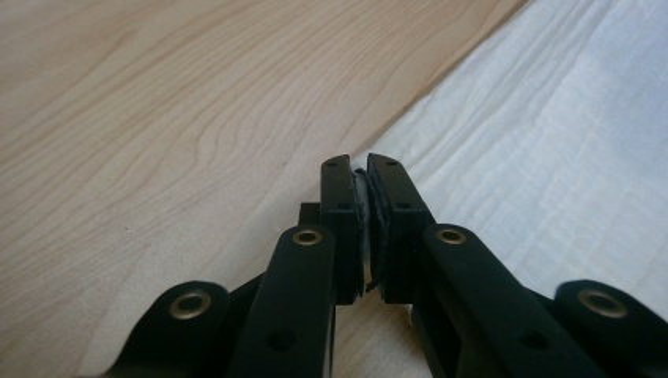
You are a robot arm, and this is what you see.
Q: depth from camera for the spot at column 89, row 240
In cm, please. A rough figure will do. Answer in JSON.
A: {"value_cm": 13}
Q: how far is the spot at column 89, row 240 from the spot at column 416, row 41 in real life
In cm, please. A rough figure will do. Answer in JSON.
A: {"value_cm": 17}
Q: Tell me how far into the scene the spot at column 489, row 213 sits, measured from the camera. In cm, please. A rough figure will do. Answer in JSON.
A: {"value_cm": 14}
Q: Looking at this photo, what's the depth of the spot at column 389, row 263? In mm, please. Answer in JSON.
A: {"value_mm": 83}
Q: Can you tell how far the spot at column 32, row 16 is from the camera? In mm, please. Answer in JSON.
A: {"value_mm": 165}
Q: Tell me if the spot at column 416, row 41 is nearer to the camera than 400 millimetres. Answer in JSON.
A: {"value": true}
